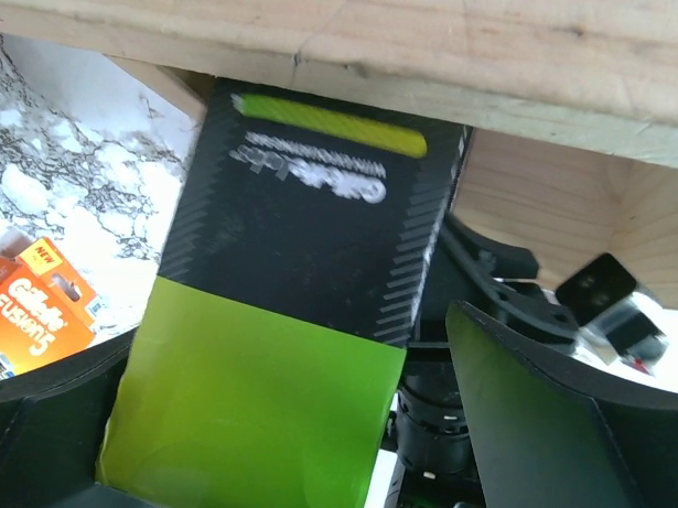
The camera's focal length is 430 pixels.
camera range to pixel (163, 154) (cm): 41.0
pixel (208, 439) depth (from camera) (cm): 8.8
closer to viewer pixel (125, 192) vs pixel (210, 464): pixel (210, 464)
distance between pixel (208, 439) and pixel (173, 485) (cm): 1.1
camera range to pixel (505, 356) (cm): 9.7
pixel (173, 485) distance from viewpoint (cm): 8.6
